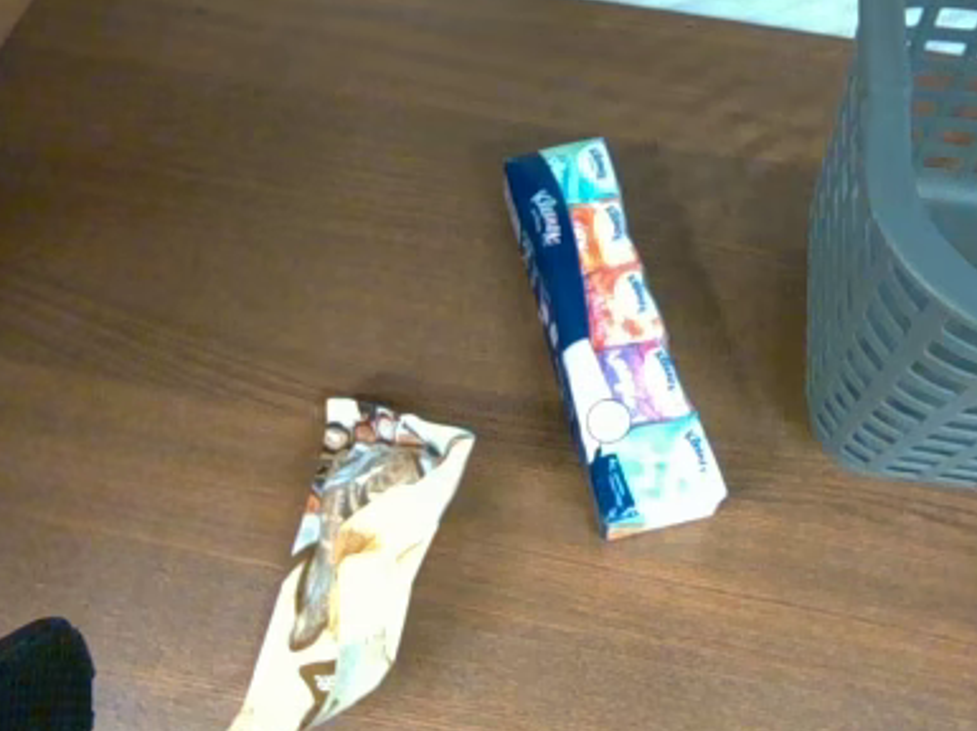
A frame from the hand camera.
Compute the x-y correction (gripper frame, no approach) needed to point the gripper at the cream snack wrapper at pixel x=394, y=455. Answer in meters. Go 0.108 meters to the left and 0.180 meters down.
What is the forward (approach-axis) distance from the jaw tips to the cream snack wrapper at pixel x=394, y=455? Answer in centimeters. About 33.6 centimeters, forward only.
